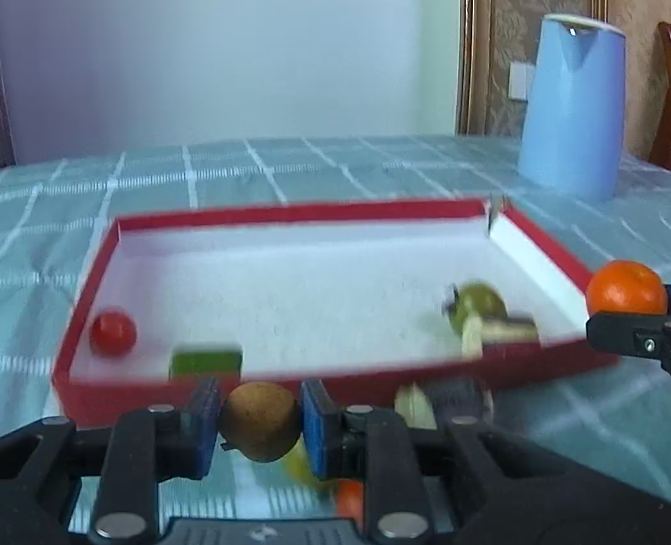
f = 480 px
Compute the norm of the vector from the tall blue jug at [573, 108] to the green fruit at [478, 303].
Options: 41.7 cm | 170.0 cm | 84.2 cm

41.7 cm

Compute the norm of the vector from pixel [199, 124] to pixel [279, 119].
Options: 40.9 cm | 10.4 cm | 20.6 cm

20.6 cm

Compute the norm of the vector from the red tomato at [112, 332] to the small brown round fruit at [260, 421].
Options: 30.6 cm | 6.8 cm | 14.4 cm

14.4 cm

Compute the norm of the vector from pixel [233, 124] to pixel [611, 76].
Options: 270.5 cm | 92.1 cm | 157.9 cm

92.1 cm

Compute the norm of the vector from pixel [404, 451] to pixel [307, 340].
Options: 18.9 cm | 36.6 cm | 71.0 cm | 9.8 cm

18.9 cm

